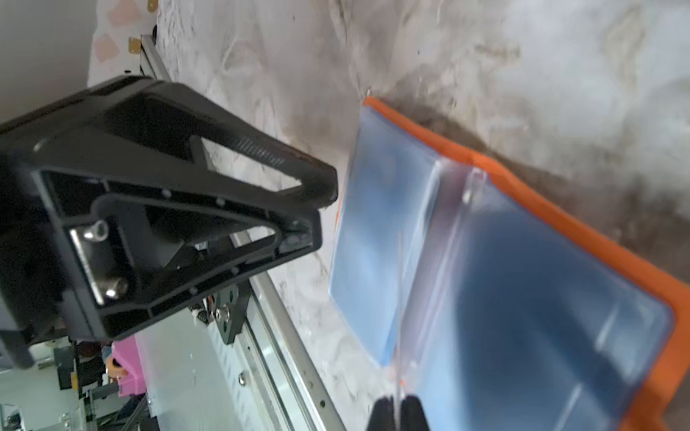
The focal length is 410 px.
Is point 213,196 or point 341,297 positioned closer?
point 213,196

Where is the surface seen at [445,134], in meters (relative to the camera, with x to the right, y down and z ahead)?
(0.038, -0.029, 0.149)

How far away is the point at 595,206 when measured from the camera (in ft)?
0.35

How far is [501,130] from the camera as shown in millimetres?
129

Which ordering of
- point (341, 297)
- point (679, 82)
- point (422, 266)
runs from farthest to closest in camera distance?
point (341, 297), point (422, 266), point (679, 82)

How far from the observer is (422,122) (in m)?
0.16

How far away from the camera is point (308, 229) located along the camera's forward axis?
0.464ft

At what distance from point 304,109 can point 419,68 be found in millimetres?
94

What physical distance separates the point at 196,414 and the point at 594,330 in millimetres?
496

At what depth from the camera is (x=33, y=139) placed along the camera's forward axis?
129mm

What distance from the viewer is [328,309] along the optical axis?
23.7 centimetres

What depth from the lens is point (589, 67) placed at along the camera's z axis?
0.337ft

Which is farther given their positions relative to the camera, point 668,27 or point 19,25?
point 19,25

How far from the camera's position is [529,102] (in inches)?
4.68

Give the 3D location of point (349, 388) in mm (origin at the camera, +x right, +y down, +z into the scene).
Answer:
(4, 85, 227)

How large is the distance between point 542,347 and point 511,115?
0.216 ft

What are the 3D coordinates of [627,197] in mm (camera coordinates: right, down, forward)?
(75, -4, 99)

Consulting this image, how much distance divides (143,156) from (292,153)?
0.170ft

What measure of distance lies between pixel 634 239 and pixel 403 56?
0.349 ft

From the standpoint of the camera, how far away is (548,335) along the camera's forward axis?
10.6 cm

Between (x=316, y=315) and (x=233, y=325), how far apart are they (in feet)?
0.41

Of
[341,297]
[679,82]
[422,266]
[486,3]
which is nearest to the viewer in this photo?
[679,82]

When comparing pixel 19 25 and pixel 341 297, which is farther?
pixel 341 297
